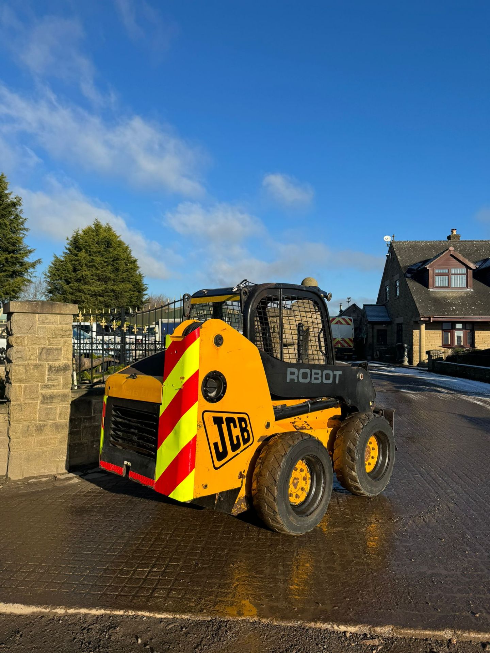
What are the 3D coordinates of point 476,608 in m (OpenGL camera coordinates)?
(1.56, -1.90, -2.96)

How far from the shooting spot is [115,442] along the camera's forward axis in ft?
13.8

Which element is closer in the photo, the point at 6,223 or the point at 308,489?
the point at 308,489

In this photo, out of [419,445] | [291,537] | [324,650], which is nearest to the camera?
[324,650]

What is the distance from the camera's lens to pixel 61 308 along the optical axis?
564 centimetres

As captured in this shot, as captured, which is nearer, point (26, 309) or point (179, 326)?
point (179, 326)

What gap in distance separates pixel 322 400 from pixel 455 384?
1411 centimetres

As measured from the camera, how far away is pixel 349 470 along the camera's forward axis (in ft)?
15.3

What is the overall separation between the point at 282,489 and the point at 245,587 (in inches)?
32.0

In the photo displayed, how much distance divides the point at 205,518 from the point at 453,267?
28.0 metres

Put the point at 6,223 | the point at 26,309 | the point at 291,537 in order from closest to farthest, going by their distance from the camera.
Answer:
the point at 291,537, the point at 26,309, the point at 6,223

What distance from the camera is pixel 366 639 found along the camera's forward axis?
263 centimetres

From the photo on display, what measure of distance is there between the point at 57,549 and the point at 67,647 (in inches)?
51.4

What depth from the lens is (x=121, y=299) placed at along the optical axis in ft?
138

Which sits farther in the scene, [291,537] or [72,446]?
[72,446]

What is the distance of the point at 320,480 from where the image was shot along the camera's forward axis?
4207 millimetres

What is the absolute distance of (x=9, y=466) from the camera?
5324mm

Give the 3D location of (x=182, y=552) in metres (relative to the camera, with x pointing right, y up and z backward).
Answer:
(-0.52, -1.90, -3.68)

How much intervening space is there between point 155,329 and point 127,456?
3.05 m

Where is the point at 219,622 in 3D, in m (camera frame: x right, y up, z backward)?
(-0.16, -1.86, -2.76)

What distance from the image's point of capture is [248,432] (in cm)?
372

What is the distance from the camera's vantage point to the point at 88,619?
2.79 m

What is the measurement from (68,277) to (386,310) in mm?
27516
